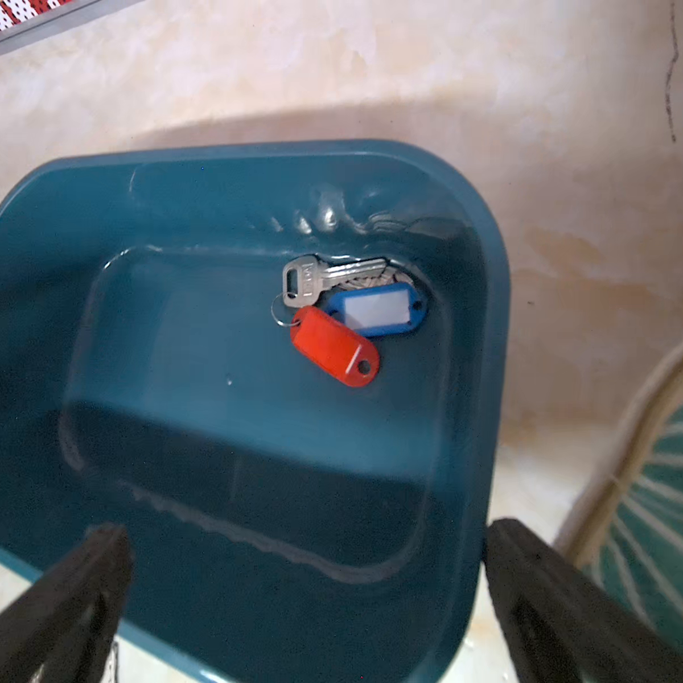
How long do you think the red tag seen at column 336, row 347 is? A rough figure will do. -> 0.05 m
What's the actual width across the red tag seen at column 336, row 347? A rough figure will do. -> 0.02 m
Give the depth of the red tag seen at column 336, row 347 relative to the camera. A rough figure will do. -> 0.17 m
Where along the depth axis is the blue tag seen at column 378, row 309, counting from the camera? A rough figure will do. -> 0.17 m
